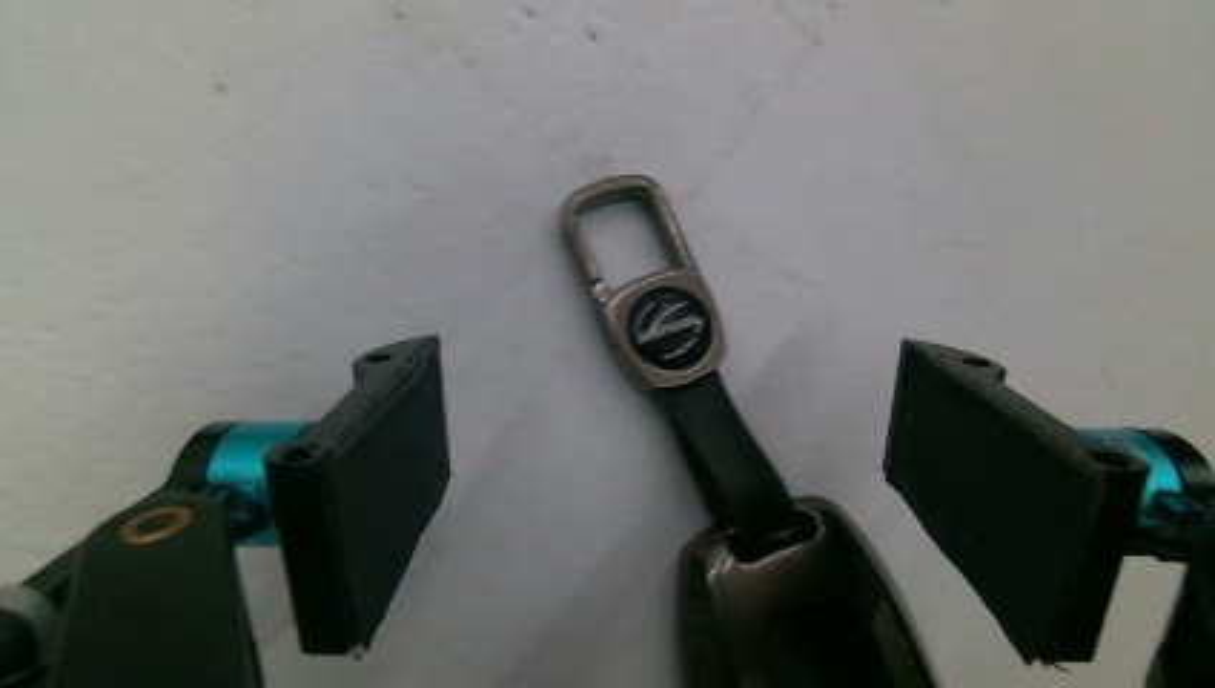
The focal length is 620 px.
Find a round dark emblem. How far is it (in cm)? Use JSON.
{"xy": [669, 316], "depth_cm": 11.5}
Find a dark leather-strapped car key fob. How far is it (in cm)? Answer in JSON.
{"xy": [792, 612], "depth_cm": 10.1}
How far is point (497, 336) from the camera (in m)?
0.119
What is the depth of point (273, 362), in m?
0.111
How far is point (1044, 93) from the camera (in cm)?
15.3
